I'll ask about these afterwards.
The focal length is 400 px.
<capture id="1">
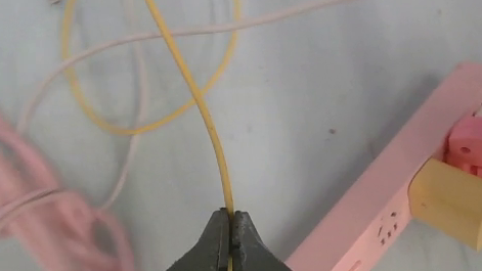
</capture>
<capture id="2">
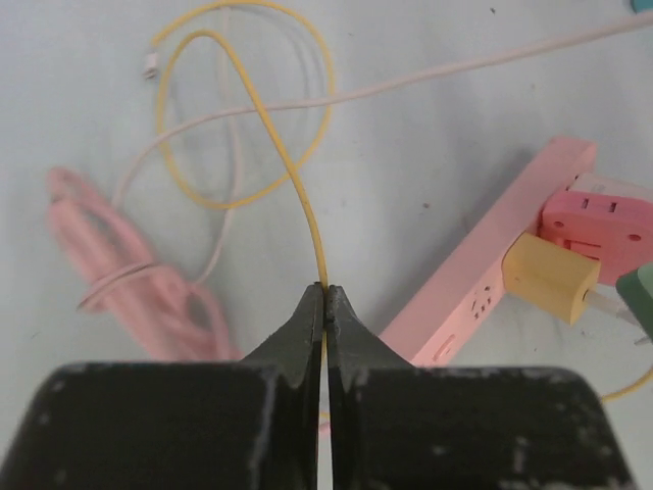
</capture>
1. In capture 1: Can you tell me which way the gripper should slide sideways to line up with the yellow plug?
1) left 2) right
2
